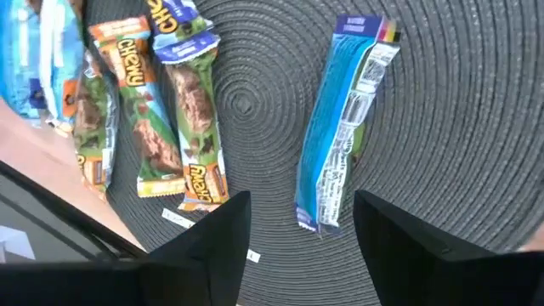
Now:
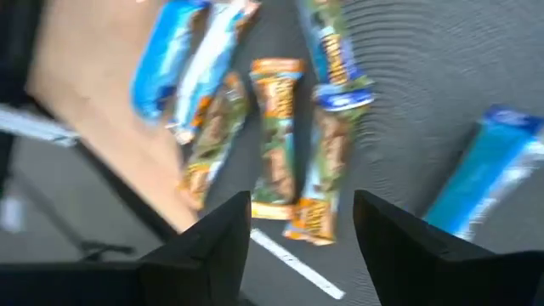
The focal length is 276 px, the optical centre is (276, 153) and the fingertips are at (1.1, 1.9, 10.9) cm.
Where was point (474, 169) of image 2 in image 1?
[328, 92]
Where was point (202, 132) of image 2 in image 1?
[76, 119]
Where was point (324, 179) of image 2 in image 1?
[192, 142]
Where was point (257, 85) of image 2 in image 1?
[103, 55]
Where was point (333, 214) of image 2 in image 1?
[222, 177]
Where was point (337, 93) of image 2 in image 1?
[178, 41]
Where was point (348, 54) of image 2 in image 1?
out of view
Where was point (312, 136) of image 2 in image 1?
[175, 98]
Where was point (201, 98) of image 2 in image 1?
[64, 83]
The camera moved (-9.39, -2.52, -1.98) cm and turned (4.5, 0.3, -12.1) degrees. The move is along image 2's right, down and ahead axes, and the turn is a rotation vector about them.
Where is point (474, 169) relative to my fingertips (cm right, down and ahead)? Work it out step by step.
Match in image 1: (328, 92)
Lens distortion: small
Corrected for the turn = (328, 92) rotated by (-4.5, -0.3, 12.1) degrees = (335, 126)
Shift in x = 335 - 474 = -139 px
Pixels from centre = 335 - 276 = 59 px
Depth = (focal length × move right - pixels from centre × move ahead) / shift = (276 × (-9.39) - 59 × (-1.98)) / (-139) = (-2591.64 - (-116.82)) / (-139) = -2474.82 / (-139) = 17.8 cm
Right of the camera = (x - centre x) × depth / focal length = (474 - 276) × 17.8 / 276 = 12.8 cm
Down from the camera = (y - centre y) × depth / focal length = (169 - 153) × 17.8 / 276 = 1.0 cm
Offset = (right, down, depth) - fingertips = (12.8, 1.0, 17.8) - (1.1, 1.9, 10.9) = (11.7, -0.9, 6.9) cm
Is that point where the fingertips would close? no
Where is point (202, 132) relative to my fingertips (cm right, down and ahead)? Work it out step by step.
Match in image 1: (76, 119)
Lens distortion: small
Corrected for the turn = (76, 119) rotated by (-4.5, -0.3, 12.1) degrees = (86, 100)
Shift in x = 86 - 202 = -116 px
Pixels from centre = 86 - 276 = -190 px
Depth = (focal length × move right - pixels from centre × move ahead) / shift = (276 × (-9.39) - (-190) × (-1.98)) / (-116) = (-2591.64 - 376.2) / (-116) = -2967.84 / (-116) = 25.6 cm
Right of the camera = (x - centre x) × depth / focal length = (202 - 276) × 25.6 / 276 = -6.9 cm
Down from the camera = (y - centre y) × depth / focal length = (132 - 153) × 25.6 / 276 = -1.9 cm
Offset = (right, down, depth) - fingertips = (-6.9, -1.9, 25.6) - (1.1, 1.9, 10.9) = (-8.0, -3.8, 14.7) cm
Is that point where the fingertips would close? no
